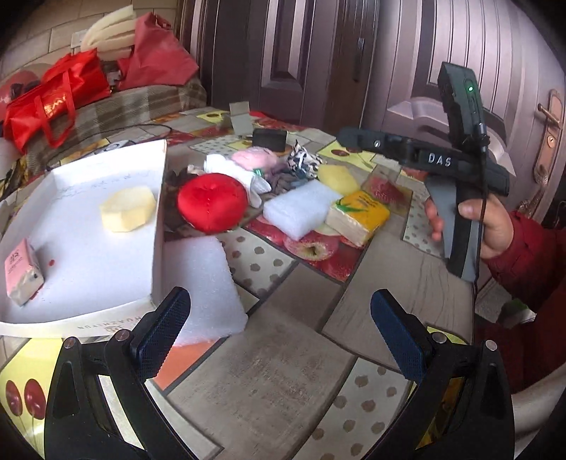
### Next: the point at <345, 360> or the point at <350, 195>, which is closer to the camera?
The point at <345, 360>.

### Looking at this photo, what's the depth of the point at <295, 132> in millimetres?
487 millimeters.

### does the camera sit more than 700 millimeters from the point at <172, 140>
No.

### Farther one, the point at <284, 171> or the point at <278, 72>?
The point at <278, 72>.

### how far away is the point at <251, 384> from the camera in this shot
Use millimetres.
111 millimeters.

